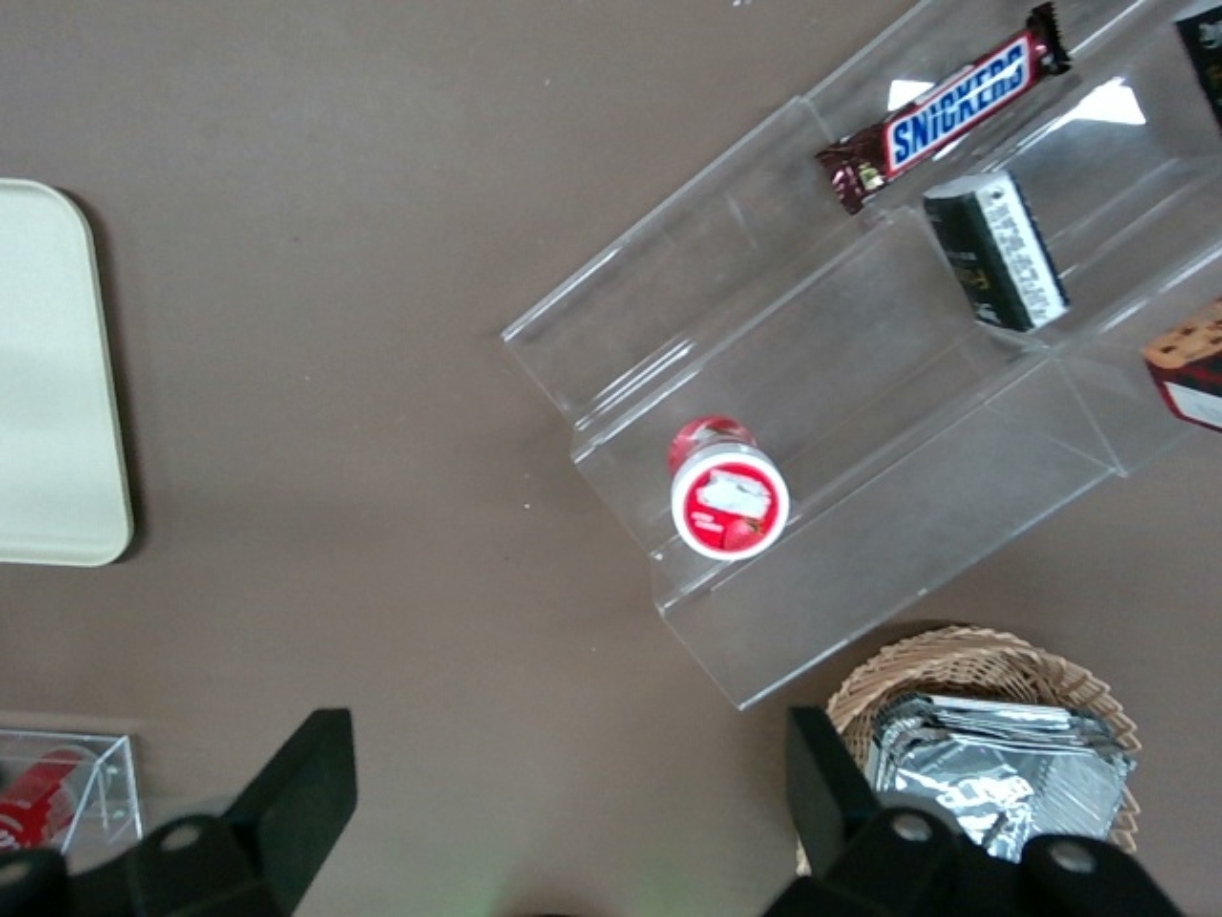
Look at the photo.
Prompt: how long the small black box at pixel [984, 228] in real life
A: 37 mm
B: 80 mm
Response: B

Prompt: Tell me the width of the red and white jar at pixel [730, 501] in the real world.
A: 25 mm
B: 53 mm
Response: B

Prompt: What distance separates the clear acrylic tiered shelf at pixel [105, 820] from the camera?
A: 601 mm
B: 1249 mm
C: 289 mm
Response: A

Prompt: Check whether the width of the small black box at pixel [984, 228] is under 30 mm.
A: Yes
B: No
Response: B

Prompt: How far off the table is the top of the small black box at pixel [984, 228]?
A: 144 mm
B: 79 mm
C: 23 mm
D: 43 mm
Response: A

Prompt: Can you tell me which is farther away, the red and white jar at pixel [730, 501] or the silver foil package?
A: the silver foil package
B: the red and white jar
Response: A

